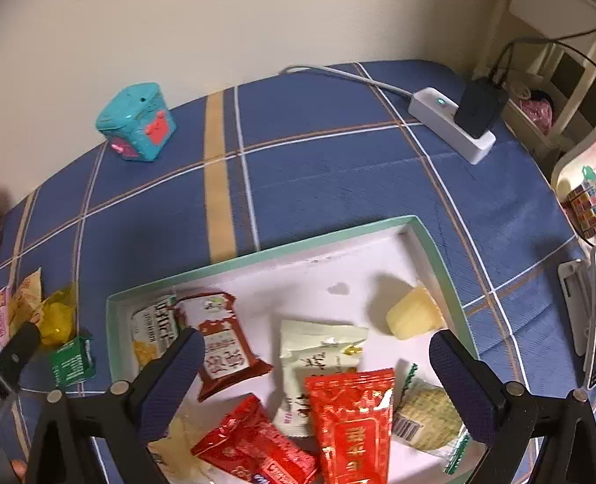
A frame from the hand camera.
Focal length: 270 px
pixel (x=517, y=175) camera range (centimeters) = 25.8
pixel (x=251, y=261) z distance from camera (centimeters) = 21.7
depth at pixel (x=482, y=336) (centimeters) = 18.8
pixel (x=383, y=165) depth (from camera) (centimeters) = 27.2
distance from camera to pixel (x=377, y=458) (centimeters) = 14.2
which farther pixel (x=134, y=124) or pixel (x=172, y=79) = pixel (x=172, y=79)
pixel (x=134, y=124) ↔ pixel (x=517, y=175) distance (centimeters) = 47.8
